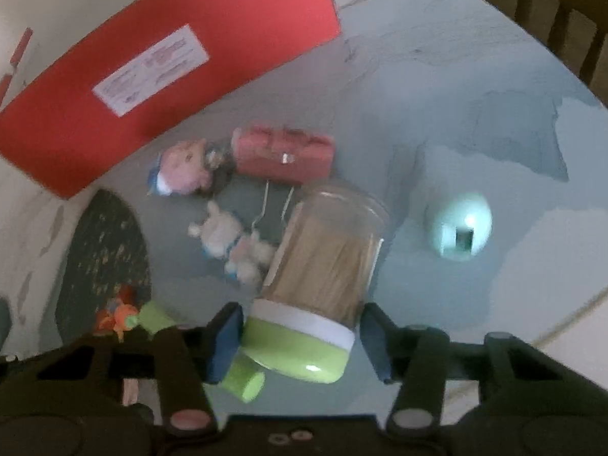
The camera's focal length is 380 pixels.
Sliding the green lid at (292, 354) over to the red box at (255, 5) would move it in the image in this vertical direction: up.
Pushing the red box at (255, 5) to the green lid moves it, in depth from the camera, closer
